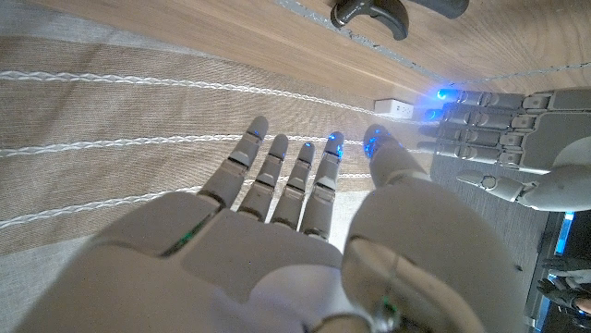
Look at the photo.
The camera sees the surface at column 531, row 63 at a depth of 35.3 cm.
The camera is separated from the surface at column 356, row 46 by 34.8 cm.
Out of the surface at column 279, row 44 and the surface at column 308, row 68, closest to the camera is the surface at column 279, row 44.
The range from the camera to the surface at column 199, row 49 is 41.6 cm.
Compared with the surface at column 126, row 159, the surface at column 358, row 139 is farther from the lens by 29.1 cm.
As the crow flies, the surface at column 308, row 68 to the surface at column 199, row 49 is 23.1 cm.
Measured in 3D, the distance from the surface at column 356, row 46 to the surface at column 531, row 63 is 30.2 cm.
